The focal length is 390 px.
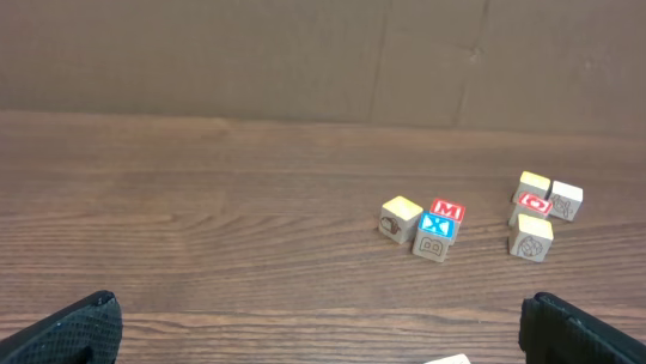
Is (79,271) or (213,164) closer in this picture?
(79,271)

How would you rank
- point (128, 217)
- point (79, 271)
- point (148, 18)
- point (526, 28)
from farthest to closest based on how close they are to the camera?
point (526, 28) > point (148, 18) > point (128, 217) > point (79, 271)

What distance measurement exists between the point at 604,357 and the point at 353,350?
0.231 metres

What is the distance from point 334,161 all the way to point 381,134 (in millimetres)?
123

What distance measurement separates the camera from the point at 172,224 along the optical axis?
37.5 cm

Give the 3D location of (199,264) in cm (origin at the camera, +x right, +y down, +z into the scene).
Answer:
(-10.7, 7.1, 33.4)

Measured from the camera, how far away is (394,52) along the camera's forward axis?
1.920ft

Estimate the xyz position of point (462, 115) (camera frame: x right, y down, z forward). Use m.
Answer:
(0.232, -0.110, 0.646)

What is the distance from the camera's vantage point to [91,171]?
44.3 cm

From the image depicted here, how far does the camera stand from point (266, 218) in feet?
1.305

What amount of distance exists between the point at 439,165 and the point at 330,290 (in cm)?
28.1

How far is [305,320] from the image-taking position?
295 mm

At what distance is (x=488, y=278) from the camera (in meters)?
0.351

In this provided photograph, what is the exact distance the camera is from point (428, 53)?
1.937 ft

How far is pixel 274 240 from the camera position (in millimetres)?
370

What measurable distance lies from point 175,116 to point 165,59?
0.294 ft

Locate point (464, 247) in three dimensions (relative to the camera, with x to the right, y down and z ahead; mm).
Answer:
(140, 64, 387)

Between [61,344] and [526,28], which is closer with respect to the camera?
[61,344]

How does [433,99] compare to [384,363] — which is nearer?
[384,363]

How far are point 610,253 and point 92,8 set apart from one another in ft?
2.300

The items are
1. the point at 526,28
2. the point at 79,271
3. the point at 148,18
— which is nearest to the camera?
the point at 79,271

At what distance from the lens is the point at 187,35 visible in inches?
21.78

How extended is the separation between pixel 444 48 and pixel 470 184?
0.745 feet
